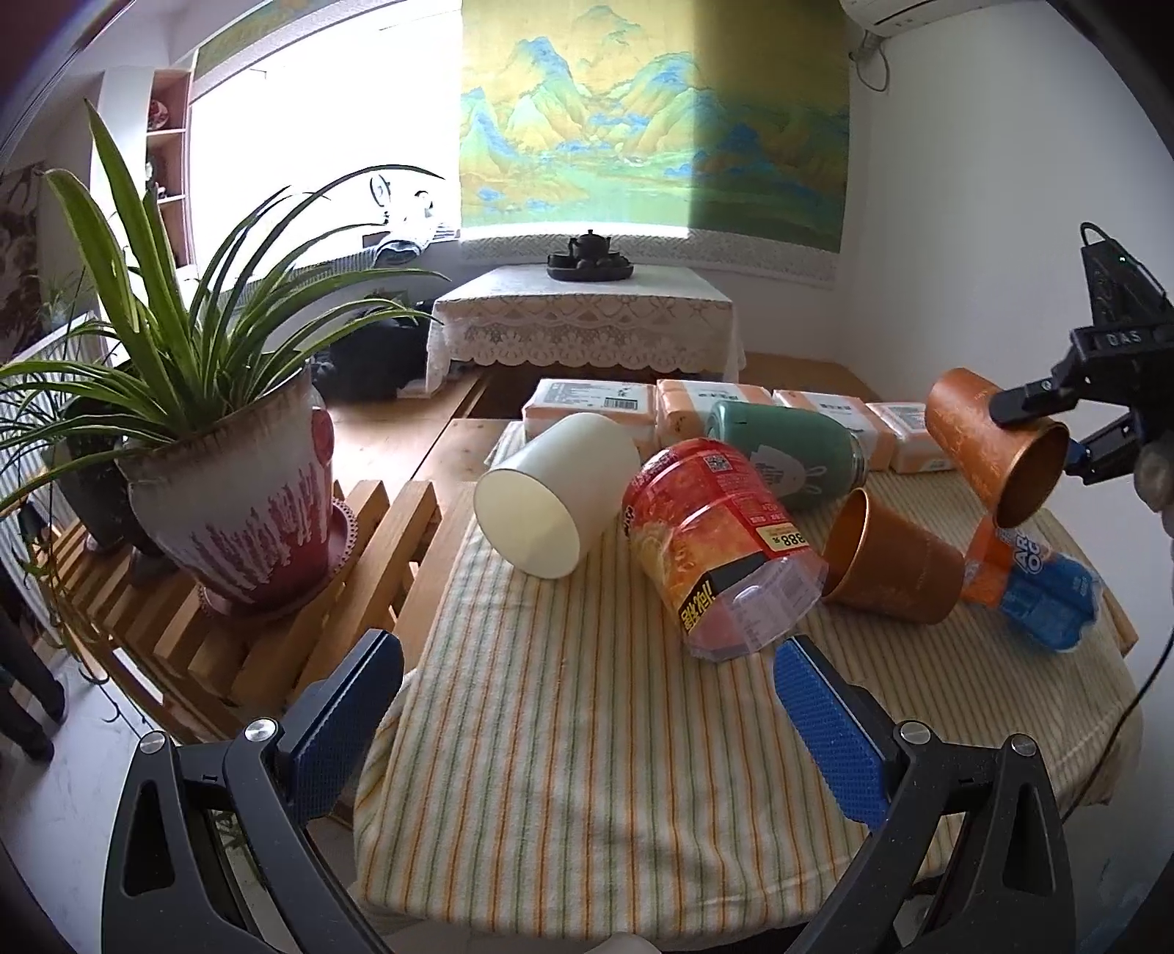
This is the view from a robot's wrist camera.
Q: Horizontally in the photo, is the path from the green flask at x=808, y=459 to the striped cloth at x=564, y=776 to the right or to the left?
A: left
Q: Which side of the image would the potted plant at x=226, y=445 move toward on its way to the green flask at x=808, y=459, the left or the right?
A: right
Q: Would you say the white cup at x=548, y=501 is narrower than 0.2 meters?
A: yes
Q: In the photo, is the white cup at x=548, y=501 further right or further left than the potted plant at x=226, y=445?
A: right
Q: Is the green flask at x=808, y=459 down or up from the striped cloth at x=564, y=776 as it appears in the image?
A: up
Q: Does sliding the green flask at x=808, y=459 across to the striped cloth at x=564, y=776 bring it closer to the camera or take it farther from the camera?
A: closer
